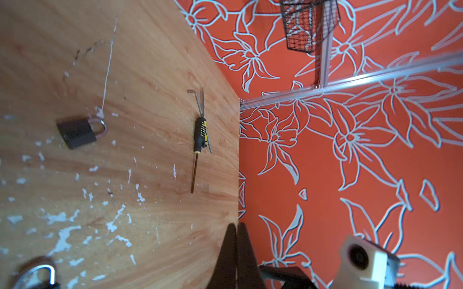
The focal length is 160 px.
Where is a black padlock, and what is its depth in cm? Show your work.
Position in the image: (78, 132)
Edge pixels: (79, 118), (87, 143)
Span in the image = sqrt((87 - 79)^2 + (143 - 118)^2) = 26 px
True span: about 3.3 cm
Distance from the camera = focal length * true span / span in the image = 160 * 3.3 / 26 = 20.3 cm
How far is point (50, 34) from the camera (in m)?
0.20
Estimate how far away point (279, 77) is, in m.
0.73
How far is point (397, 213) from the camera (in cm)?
52.3
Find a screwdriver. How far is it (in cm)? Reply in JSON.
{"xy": [200, 135], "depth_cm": 44.2}
